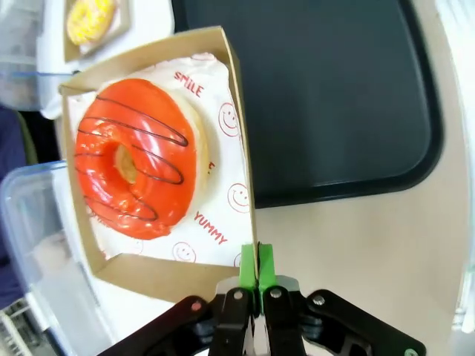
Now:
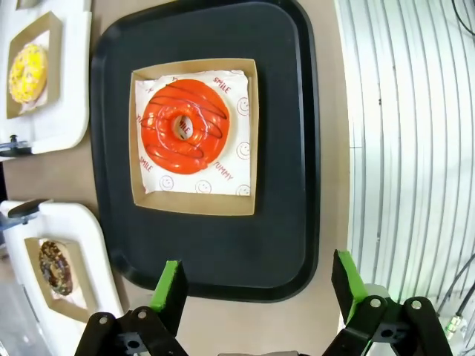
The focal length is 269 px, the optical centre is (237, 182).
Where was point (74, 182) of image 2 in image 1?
hidden
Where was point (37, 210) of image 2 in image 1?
hidden
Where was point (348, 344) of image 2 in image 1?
on the gripper
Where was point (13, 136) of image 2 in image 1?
[77, 71]
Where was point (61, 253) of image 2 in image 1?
hidden
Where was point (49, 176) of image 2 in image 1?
hidden
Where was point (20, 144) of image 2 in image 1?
hidden
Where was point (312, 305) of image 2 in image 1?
[442, 190]
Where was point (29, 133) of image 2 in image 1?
hidden
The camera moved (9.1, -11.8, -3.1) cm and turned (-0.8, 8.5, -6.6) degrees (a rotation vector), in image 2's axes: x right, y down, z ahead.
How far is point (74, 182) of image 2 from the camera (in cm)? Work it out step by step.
In image 1: hidden, so can't triangulate
Depth by eye ≈ 33.9 cm
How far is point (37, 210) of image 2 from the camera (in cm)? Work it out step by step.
In image 1: hidden, so can't triangulate
Depth by eye ≈ 33.0 cm
